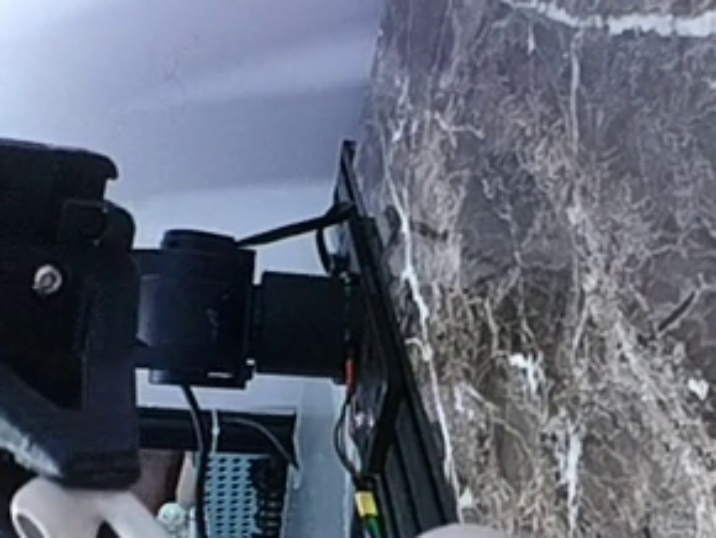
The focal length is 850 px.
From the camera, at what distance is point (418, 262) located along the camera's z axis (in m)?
0.421

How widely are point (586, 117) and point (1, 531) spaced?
0.192m

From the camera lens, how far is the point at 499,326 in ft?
0.977

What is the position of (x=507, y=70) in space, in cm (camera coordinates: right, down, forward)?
(5.6, -7.7, 31.7)

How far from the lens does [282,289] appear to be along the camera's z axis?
49.5cm

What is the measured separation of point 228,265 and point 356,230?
0.119 meters

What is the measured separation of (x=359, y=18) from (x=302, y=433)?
1.176 feet

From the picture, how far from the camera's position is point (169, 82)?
63.5cm

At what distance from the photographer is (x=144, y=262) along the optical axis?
1.504ft

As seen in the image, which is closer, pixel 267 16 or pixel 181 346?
pixel 181 346

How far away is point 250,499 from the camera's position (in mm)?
919

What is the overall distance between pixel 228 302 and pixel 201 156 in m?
0.222

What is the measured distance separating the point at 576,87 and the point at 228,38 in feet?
1.378

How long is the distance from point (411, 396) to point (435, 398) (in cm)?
4.4

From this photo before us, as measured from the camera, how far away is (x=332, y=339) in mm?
496

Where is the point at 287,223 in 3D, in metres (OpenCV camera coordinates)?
(-0.058, -0.038, 0.695)

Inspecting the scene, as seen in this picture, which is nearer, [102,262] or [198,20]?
[102,262]

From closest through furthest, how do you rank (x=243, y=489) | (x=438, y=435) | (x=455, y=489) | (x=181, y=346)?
(x=455, y=489) < (x=438, y=435) < (x=181, y=346) < (x=243, y=489)

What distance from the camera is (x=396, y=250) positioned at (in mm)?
469

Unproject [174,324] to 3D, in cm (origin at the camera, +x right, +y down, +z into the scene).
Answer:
(-10.1, 2.9, 45.7)

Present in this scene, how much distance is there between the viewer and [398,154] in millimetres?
492

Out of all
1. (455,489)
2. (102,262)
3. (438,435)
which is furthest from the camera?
(438,435)
